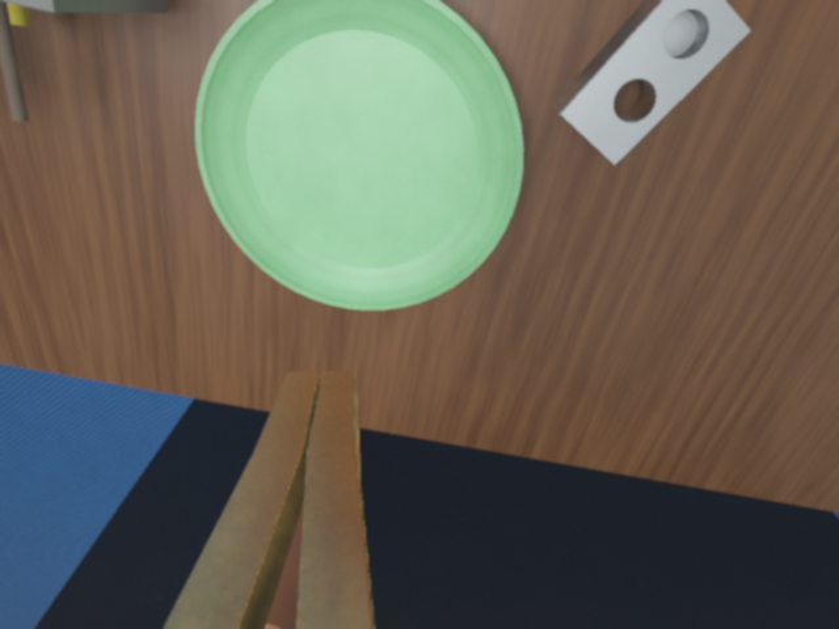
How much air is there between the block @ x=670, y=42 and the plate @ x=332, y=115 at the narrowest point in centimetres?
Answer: 2
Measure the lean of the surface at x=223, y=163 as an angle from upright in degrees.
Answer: 62
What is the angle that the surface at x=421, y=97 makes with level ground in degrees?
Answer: 0
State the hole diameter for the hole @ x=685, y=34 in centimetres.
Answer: 2
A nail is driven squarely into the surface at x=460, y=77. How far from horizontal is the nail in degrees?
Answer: 69
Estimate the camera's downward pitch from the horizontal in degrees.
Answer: 59
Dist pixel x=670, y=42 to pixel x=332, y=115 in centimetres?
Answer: 17
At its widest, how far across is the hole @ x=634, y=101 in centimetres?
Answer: 2
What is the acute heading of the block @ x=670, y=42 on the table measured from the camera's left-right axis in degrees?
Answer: 51
